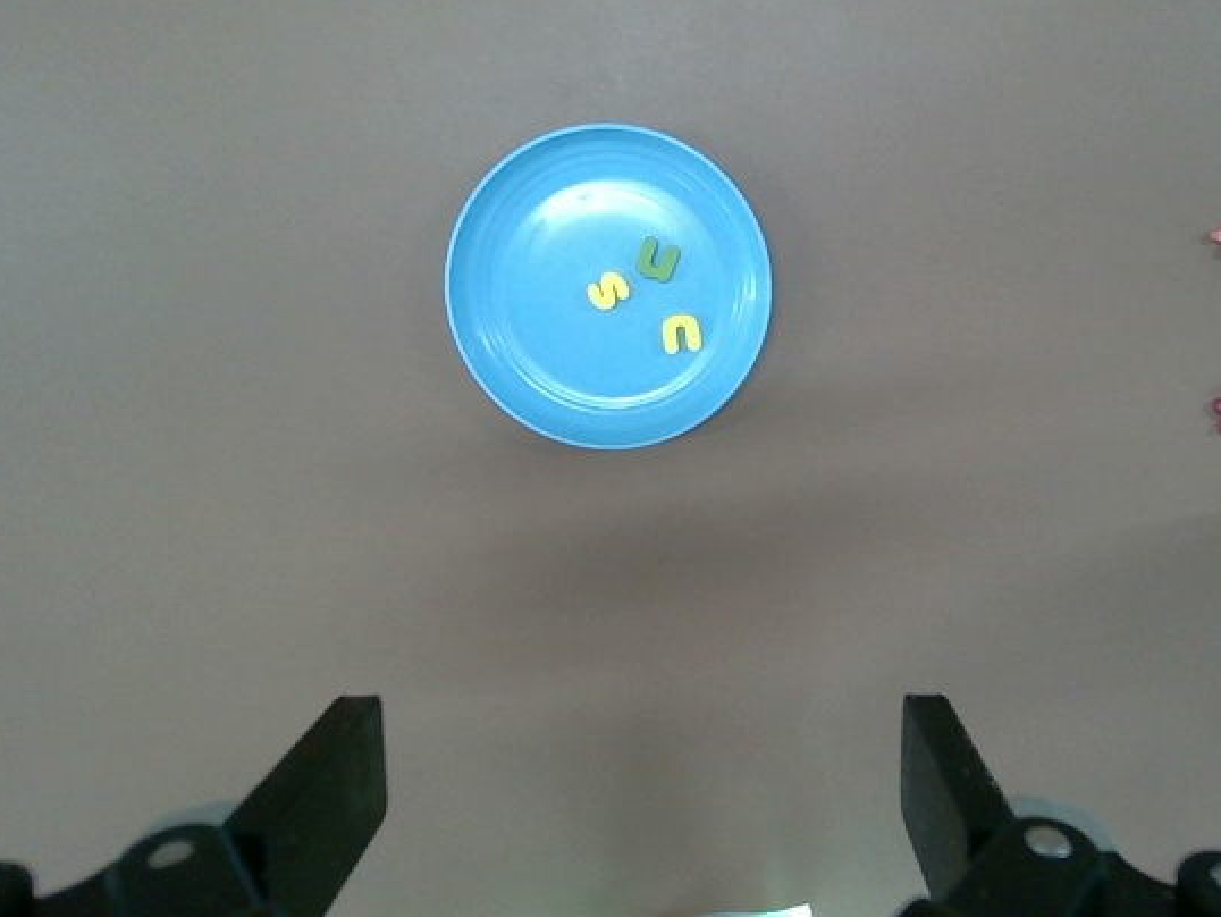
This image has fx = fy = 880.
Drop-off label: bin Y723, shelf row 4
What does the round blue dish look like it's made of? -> Shiny plastic, by the look of it
Hey, how wide's the blue plate near (502, 362) (cm)? -> My estimate is 19.7 cm.
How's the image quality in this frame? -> A bit soft and grainy
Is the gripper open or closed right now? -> The gripper is open, with its fingers wide apart.
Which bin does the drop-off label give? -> The label says bin Y723.
